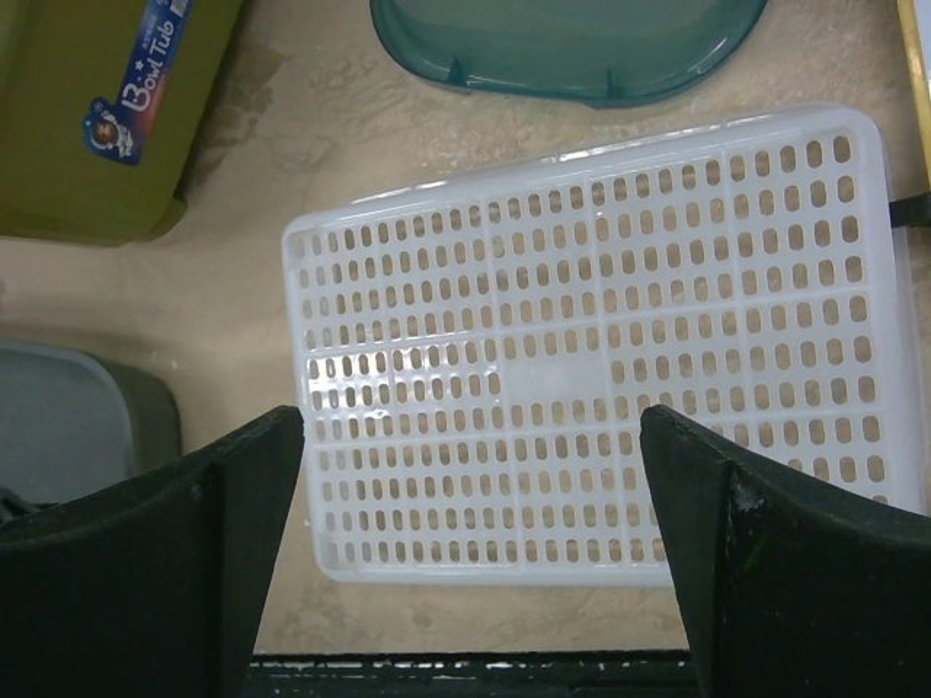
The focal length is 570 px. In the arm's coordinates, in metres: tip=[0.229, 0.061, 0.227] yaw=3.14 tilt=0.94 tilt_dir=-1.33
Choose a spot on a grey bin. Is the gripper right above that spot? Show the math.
Grey bin: pixel (89, 422)
Going straight down, the gripper lands at: (553, 392)
Offset right in the image ≈ -0.331 m
Offset up in the image ≈ -0.028 m
Image right, in the arm's axes = (cos(yaw), sin(yaw)) = (cos(3.14), sin(3.14)) = (-1.000, 0.002)
Image up, in the arm's axes = (-sin(yaw), cos(yaw)) = (-0.002, -1.000)
Move = offset right × image right + offset up × image up = -0.331 × (-1.000, 0.002) + (-0.028) × (-0.002, -1.000) = (0.331, 0.027) m
Target = tip + move = (0.229, 0.061) + (0.331, 0.027) = (0.560, 0.088) m
Length of the move = √(0.331² + 0.027²) = 0.332 m
Lined up (within 0.02 m)? 0.332 ≥ 0.02, so no
